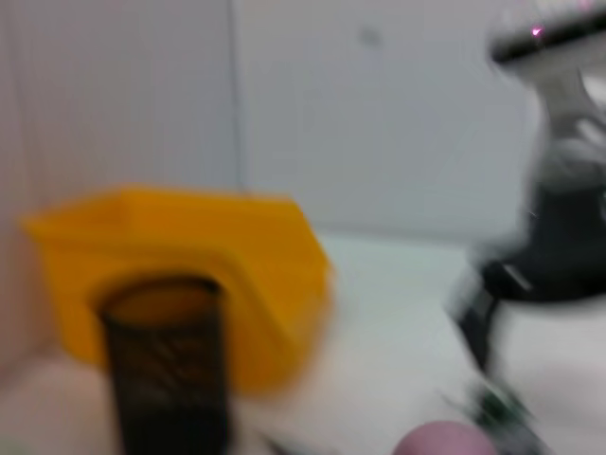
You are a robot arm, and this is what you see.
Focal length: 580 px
How far from the surface at (266, 74) is the yellow trash can at (190, 246) in centimeters? Tell me briefly.
It comes to 48.7 centimeters.
In this picture, how far from the camera is the surface at (483, 36) in centimeters? Tell me briefly.
Roughly 72.8 centimeters from the viewpoint.
how far apart the surface at (277, 328) and the black pen holder at (166, 371)
(Unit: centimeters) Tell me briefly.
Around 10.1 centimeters.
Please report the distance between the lens and the black pen holder at (166, 371). (Unit: centimeters) Tell me briefly.
Roughly 33.6 centimeters.
Depth reading at the yellow trash can at (190, 246) in centimeters? Tell me briefly.
About 41.3 centimeters from the camera.
